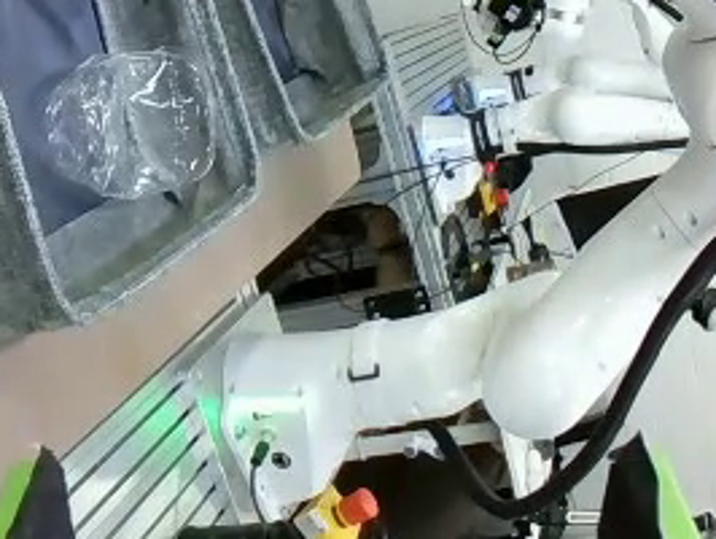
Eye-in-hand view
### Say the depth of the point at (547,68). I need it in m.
2.10 meters.

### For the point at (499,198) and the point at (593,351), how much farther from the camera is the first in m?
1.53 meters.

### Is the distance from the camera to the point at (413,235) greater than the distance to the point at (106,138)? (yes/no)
Yes.

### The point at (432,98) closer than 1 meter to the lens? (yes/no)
No.

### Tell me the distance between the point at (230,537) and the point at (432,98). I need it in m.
1.64 meters.

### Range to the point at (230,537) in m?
0.93 meters.

